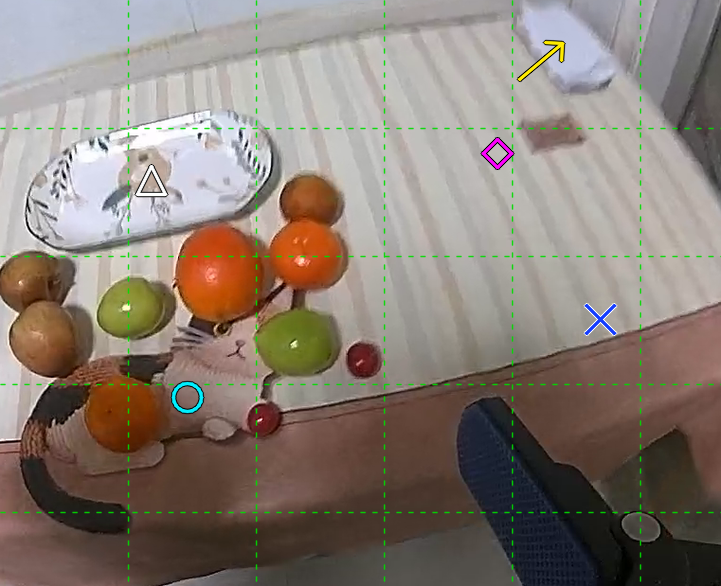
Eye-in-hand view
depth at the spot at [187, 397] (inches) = 18.7
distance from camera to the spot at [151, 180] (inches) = 23.2
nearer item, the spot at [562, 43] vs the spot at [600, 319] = spot at [600, 319]
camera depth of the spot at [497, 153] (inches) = 24.2
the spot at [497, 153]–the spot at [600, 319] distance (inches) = 8.4
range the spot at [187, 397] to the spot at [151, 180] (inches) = 9.9
